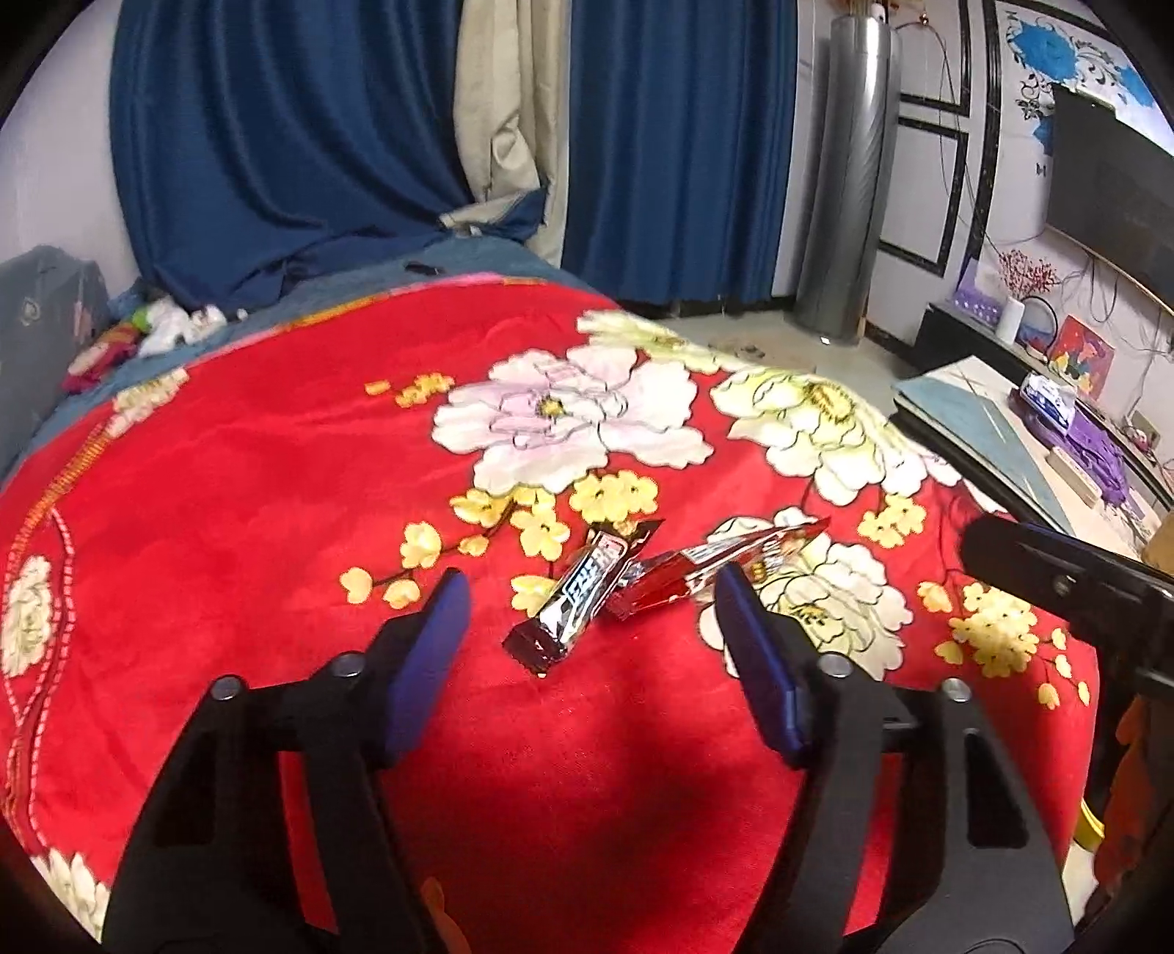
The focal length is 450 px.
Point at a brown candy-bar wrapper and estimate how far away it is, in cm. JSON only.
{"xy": [540, 641], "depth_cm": 15.8}
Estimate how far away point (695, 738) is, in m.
0.135
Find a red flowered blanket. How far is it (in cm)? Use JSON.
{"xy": [254, 505], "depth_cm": 19.5}
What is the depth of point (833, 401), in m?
0.289
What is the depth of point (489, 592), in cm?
17.6
